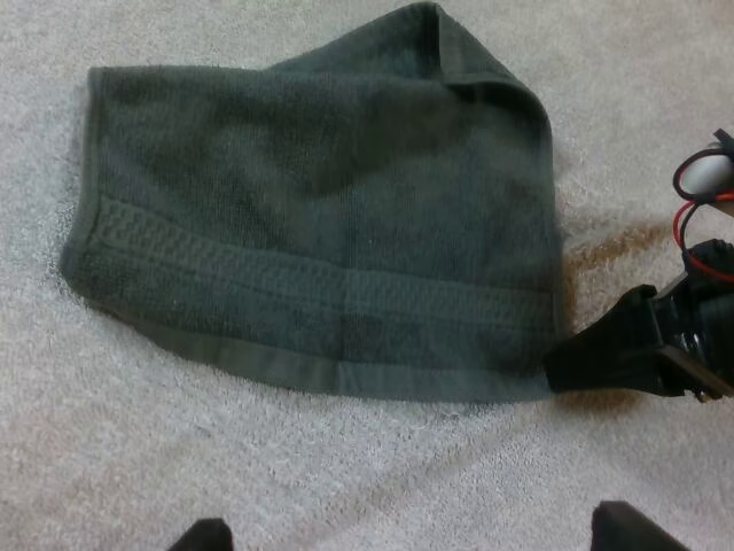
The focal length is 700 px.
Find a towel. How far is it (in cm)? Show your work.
Pixel: (321, 230)
Opposite edges: (79, 202), (554, 202)
Span in the image = 554 - 79 = 475 px
Actual span: about 26.4 cm
Distance = focal length * actual span / span in the image = 700 * 26.4 / 475 = 38.9 cm
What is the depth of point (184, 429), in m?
0.319
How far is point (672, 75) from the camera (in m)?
0.506
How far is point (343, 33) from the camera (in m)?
0.427
